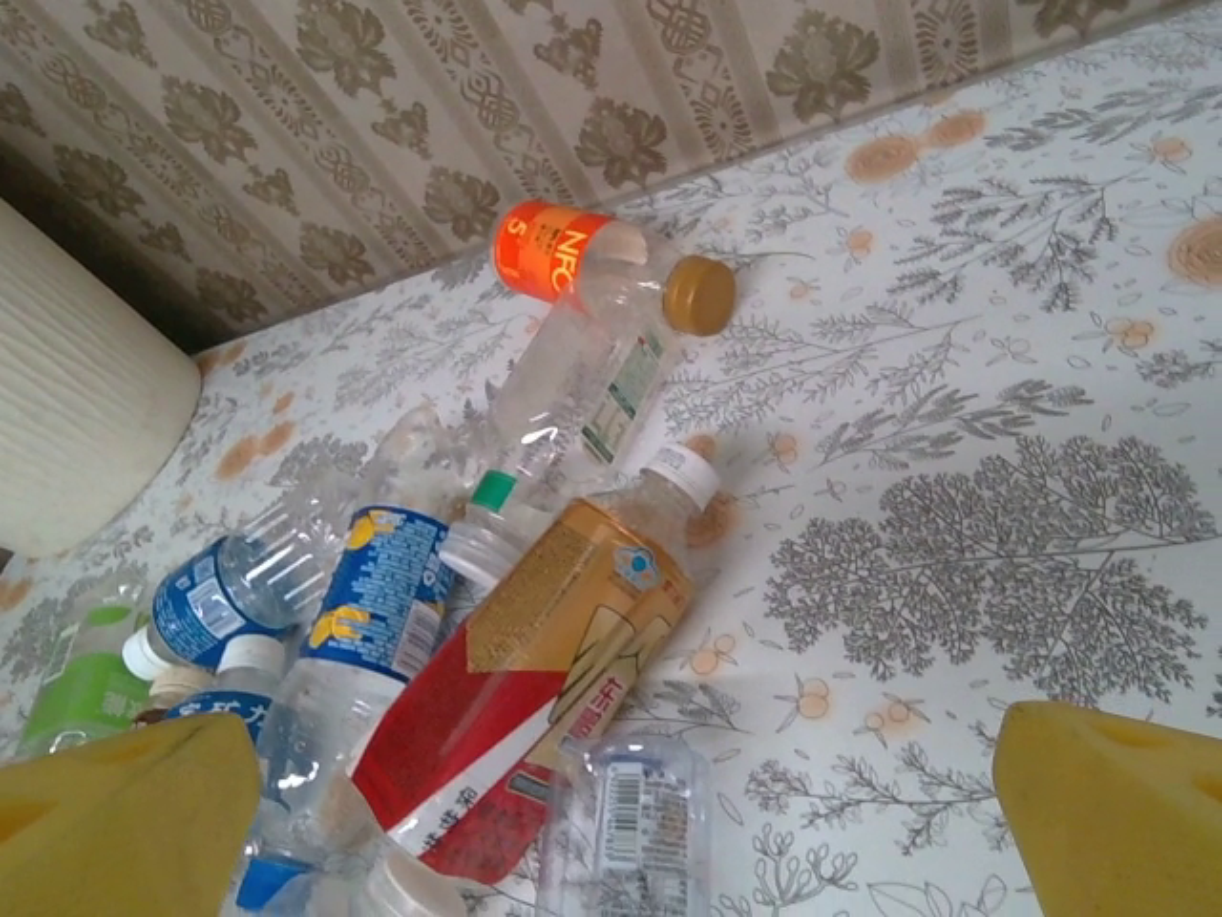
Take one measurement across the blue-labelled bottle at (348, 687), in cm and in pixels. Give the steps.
Real size ≈ 24.9 cm
Edges: (289, 878), (434, 413)
Apparent size = √((434 − 289)² + (878 − 413)²) = 487 px
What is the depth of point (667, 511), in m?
0.303
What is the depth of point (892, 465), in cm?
31.4
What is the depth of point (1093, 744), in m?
0.077
